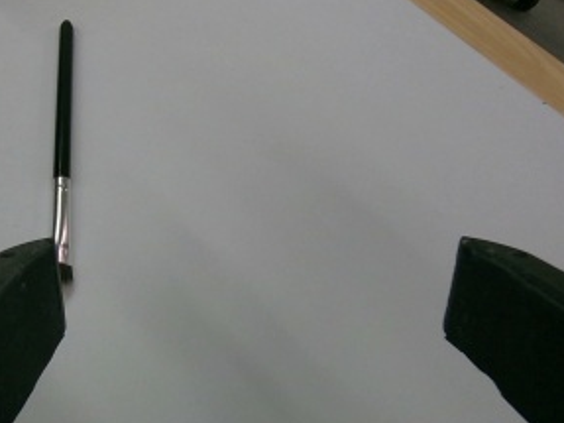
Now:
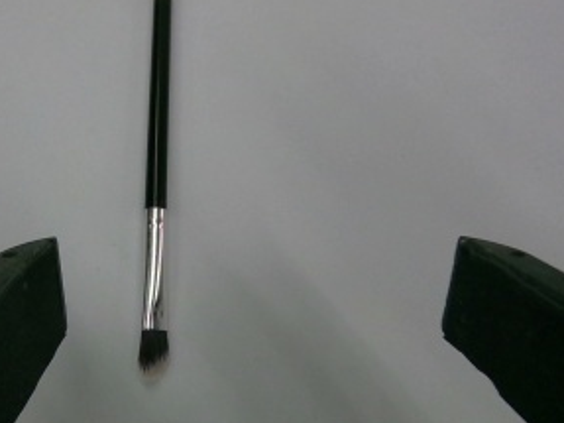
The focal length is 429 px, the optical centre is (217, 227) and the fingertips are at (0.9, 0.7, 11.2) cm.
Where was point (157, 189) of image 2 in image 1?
[61, 163]
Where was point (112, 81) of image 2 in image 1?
[26, 90]
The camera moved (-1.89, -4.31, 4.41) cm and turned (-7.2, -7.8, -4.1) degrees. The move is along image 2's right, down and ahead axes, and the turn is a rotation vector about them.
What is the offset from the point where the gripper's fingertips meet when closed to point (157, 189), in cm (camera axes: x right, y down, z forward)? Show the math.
In image 1: (61, 163)
Lens distortion: small
Without the rotation = (61, 163) rotated by (7.2, 7.8, 4.1) degrees = (128, 101)
Parallax in y = 101 - 189 = -88 px
Pixels from centre = 101 - 227 = -126 px
Depth = (focal length * move down - pixels from centre * move ahead) / parallax = (429 * (-4.31) - (-126) * 4.41) / (-88) = (-1848.99 - (-555.66)) / (-88) = -1293.33 / (-88) = 14.7 cm
Right of the camera = (x - centre x) * depth / focal length = (157 - 217) * 14.7 / 429 = -2.1 cm
Down from the camera = (y - centre y) * depth / focal length = (189 - 227) * 14.7 / 429 = -1.3 cm
From the fingertips = (right, down, depth) - fingertips = (-2.1, -1.3, 14.7) - (0.9, 0.7, 11.2) = (-3.0, -2.0, 3.5) cm
Would closing now pinch that exact spot? no
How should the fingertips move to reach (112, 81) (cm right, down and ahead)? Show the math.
In image 1: (26, 90)
Lens distortion: small
Without the rotation = (26, 90) rotated by (7.2, 7.8, 4.1) degrees = (97, 25)
Parallax in y = 25 - 81 = -56 px
Pixels from centre = 25 - 227 = -202 px
Depth = (focal length * move down - pixels from centre * move ahead) / parallax = (429 * (-4.31) - (-202) * 4.41) / (-56) = (-1848.99 - (-890.82)) / (-56) = -958.17 / (-56) = 17.1 cm
Right of the camera = (x - centre x) * depth / focal length = (112 - 217) * 17.1 / 429 = -4.2 cm
Down from the camera = (y - centre y) * depth / focal length = (81 - 227) * 17.1 / 429 = -5.8 cm
From the fingertips = (right, down, depth) - fingertips = (-4.2, -5.8, 17.1) - (0.9, 0.7, 11.2) = (-5.1, -6.5, 5.9) cm
Would closing now pinch that exact spot? no
